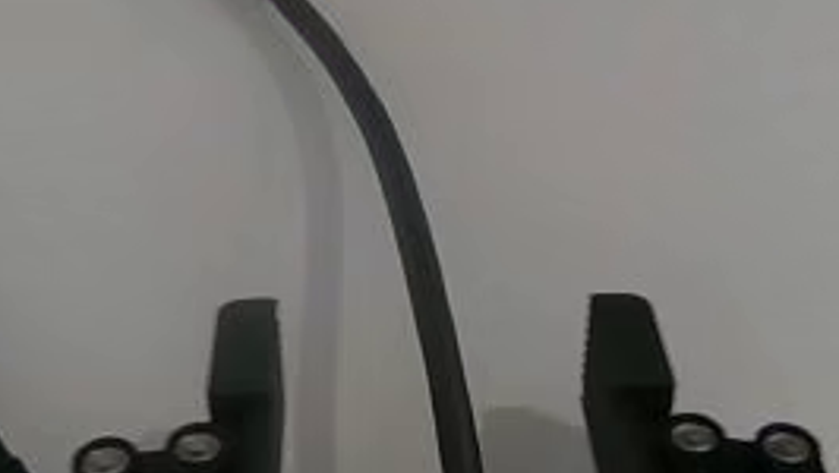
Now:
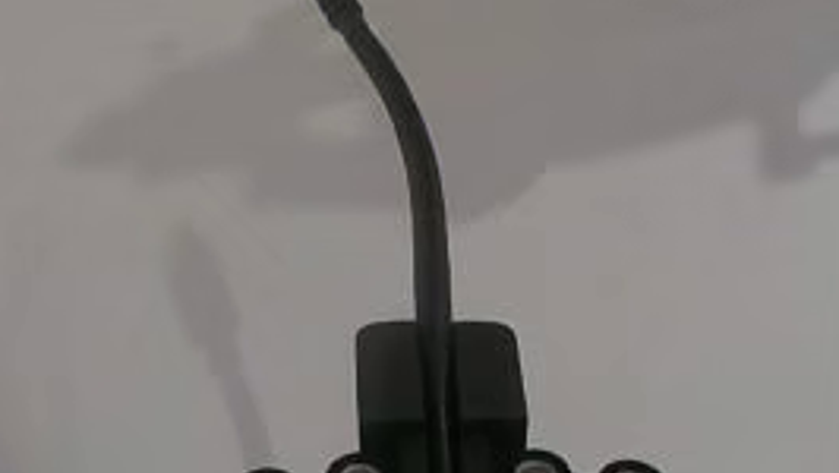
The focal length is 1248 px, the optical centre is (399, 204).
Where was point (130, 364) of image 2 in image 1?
[170, 195]
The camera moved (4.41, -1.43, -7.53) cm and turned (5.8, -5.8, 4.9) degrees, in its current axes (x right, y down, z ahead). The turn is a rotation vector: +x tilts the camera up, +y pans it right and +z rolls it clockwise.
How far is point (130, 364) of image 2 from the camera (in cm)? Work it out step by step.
In image 1: (170, 195)
Lens distortion: small
Corrected for the turn = (170, 195) rotated by (-5.8, 5.8, -4.9) degrees = (303, 335)
Disparity in x = 303 - 130 = 173 px
Pixels from centre = 303 - 399 = -96 px
Depth = (focal length * move right - pixels from centre * move ahead) / disparity = (1248 * 4.41 - (-96) * (-7.53)) / 173 = (5503.68 - 722.88) / 173 = 4780.8 / 173 = 27.6 cm
